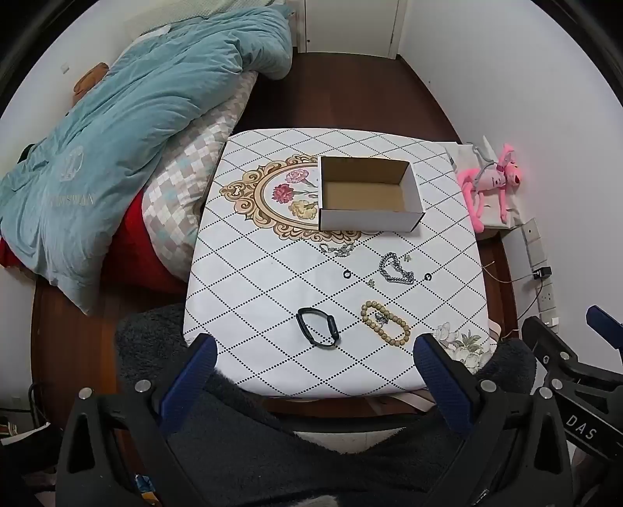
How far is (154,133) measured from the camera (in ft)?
1.19

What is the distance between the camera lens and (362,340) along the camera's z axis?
14.35 inches

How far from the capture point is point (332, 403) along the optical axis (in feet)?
2.20

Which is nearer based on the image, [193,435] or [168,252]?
[193,435]

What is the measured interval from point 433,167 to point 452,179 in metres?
0.05

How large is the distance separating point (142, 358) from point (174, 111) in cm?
50.4

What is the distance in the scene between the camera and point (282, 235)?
0.43 m

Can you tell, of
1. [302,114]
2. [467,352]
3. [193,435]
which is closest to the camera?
[193,435]

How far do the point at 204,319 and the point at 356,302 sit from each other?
26.1 centimetres

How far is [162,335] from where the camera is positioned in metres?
0.30

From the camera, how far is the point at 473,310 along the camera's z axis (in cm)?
37.5

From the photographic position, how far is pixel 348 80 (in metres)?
1.37

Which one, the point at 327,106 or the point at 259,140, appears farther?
the point at 327,106

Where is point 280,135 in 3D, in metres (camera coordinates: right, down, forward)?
(-0.080, -0.315, 0.519)

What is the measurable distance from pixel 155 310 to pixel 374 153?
56.4cm

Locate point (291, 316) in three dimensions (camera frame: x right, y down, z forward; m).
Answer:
(-0.036, 0.083, 0.378)

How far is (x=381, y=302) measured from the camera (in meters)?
0.39
